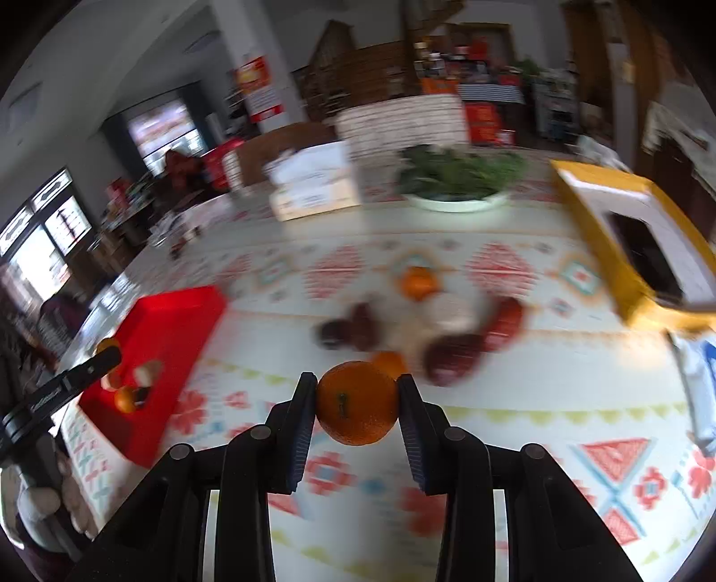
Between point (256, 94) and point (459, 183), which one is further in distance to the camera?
point (256, 94)

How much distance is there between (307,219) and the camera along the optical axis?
0.435m

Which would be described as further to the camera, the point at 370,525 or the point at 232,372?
the point at 232,372

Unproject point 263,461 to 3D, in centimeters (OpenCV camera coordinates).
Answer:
(-2.5, 4.2, 6.5)

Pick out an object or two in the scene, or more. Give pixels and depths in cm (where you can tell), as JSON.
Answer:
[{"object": "cardboard box", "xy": [313, 188], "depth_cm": 39.7}, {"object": "yellow box", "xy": [627, 233]}, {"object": "bright orange", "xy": [357, 403], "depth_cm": 9.8}]

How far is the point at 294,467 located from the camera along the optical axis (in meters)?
0.066

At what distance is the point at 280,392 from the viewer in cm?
22.0

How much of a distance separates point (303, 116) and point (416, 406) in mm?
2996

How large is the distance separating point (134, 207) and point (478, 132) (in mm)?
4160

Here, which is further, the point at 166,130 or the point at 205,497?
the point at 166,130

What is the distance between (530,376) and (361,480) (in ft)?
0.455

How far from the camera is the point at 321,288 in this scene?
29.8 centimetres

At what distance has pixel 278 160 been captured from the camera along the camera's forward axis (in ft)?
2.830

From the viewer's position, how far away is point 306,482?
0.161 meters

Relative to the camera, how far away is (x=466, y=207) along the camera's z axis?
1.032 feet

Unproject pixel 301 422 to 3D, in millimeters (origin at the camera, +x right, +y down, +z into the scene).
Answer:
(-17, 36, 82)

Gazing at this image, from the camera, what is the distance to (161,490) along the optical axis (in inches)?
1.82

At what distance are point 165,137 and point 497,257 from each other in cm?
686.2
